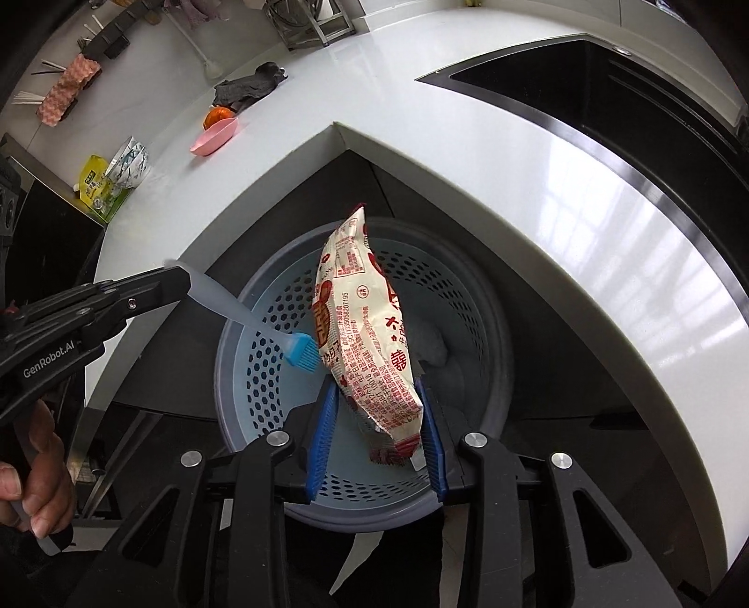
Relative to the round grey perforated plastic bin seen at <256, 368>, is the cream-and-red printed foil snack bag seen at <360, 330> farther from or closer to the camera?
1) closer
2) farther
1
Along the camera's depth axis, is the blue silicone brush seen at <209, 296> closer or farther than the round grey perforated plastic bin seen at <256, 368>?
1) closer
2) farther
1
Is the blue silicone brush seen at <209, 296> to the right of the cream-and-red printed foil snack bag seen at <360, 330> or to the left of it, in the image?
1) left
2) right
1
